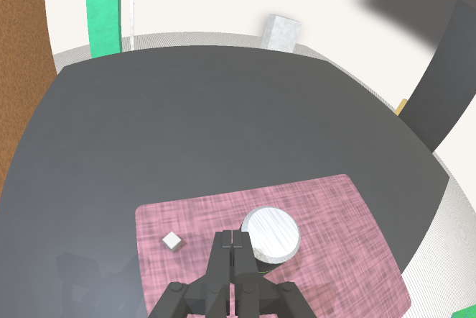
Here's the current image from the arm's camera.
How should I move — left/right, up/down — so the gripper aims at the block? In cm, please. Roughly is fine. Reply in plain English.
8 cm to the left and 9 cm down should do it.
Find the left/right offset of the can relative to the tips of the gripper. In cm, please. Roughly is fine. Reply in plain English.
Around 3 cm to the right.
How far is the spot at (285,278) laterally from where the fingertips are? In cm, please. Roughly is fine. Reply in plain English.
8 cm to the right.
